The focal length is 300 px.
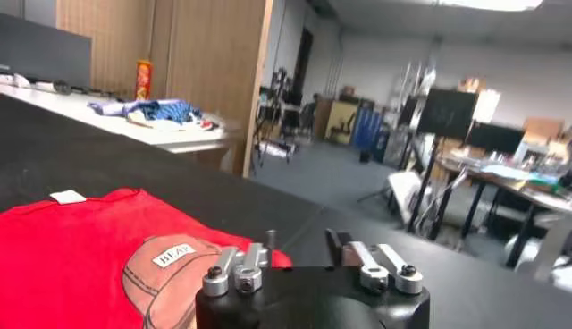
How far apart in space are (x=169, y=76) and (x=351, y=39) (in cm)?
500.7

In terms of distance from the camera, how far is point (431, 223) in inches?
80.36

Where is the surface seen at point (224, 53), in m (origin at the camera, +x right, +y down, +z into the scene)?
(-0.305, -0.559, 1.410)

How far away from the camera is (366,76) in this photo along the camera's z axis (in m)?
5.731

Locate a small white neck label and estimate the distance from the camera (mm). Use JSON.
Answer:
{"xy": [67, 195], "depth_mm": 382}

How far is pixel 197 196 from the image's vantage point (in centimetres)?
41.5

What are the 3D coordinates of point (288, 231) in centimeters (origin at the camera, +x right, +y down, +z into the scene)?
(0.0, 7.4, 35.1)

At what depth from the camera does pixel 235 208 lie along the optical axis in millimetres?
392

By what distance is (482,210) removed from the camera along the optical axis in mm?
2369

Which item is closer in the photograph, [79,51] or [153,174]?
[153,174]

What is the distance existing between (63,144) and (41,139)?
6.0 cm

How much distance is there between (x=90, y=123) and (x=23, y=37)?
89.4 cm

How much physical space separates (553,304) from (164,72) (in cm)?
161.3

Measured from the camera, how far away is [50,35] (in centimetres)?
130.6

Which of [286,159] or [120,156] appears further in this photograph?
[286,159]

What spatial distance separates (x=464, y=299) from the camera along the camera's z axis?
0.271 m

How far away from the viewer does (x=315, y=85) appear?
239.22 inches

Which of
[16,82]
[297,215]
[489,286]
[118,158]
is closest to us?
[489,286]
